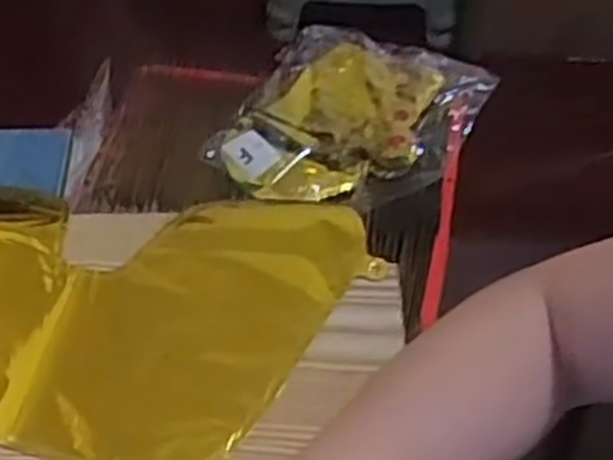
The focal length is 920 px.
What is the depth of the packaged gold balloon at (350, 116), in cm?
90.7
